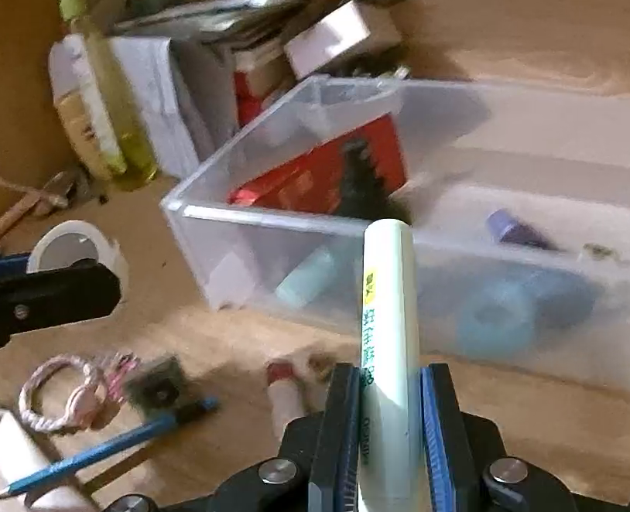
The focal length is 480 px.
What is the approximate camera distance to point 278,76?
0.388 m

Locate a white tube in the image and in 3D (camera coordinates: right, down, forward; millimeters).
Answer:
(13, 453), at (-170, 105, 208)

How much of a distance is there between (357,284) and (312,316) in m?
0.048

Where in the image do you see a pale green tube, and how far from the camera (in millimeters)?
(388,336), 123 millimeters

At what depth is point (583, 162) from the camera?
0.271m

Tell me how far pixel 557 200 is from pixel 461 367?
0.153m

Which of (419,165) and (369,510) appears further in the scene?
(419,165)

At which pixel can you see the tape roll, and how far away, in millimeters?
[72,244], 172 millimeters

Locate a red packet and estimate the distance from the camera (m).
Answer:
(315, 175), 0.274 m

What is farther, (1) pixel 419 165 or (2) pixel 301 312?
(1) pixel 419 165

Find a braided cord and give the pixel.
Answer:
(59, 403)

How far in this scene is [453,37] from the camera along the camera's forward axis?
0.364 meters

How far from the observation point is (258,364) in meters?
0.245

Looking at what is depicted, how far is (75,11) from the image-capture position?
13.07 inches

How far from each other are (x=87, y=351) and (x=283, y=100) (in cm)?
20.7

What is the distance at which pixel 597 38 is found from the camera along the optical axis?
29.8 centimetres

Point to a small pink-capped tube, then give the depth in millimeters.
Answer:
[284,390], 211 millimeters

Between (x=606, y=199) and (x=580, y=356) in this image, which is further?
(x=606, y=199)

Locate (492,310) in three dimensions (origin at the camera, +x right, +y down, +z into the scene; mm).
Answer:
(72, 22, 184)

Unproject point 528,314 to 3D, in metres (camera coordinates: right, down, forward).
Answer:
(0.085, 0.023, 0.176)

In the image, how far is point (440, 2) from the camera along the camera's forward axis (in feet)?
1.153

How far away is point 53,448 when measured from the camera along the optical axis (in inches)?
8.80

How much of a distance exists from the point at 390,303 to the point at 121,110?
363 mm
